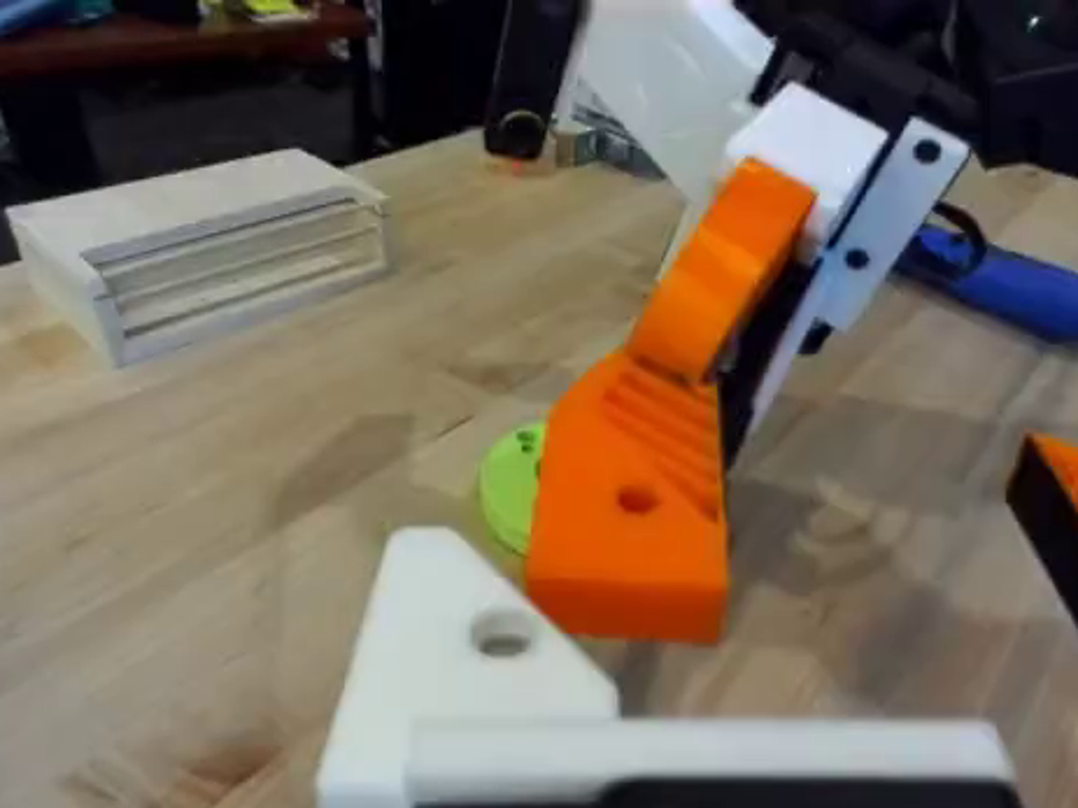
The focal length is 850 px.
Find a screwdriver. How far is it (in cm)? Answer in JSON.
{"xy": [1030, 292], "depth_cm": 57.8}
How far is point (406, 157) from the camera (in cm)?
73.5
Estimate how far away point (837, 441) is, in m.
0.471
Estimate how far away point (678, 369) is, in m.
0.189
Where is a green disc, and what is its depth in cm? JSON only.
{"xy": [513, 462], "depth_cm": 40.2}
